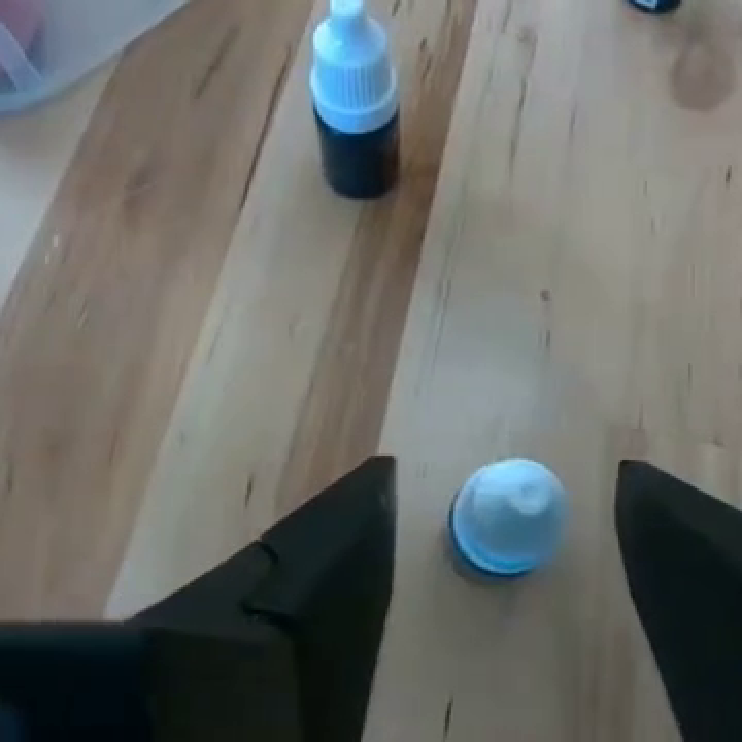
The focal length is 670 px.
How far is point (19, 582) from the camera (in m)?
0.13
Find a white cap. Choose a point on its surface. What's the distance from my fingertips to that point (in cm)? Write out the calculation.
Where the fingertips would meet: at (520, 494), depth ≈ 11.0 cm
White cap: at (355, 81), depth ≈ 13.3 cm
Ahead = object depth - fingertip depth = 13.3 - 11.0 = 2.3 cm
Right of the fingertips ≈ -3.1 cm
Down from the fingertips ≈ -7.8 cm
Total distance = sqrt(ahead^2 + right^2 + down^2) = sqrt(2.3^2 + (-3.1)^2 + (-7.8)^2) = 8.7 cm
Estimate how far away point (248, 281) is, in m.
0.16
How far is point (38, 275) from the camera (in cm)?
15.2
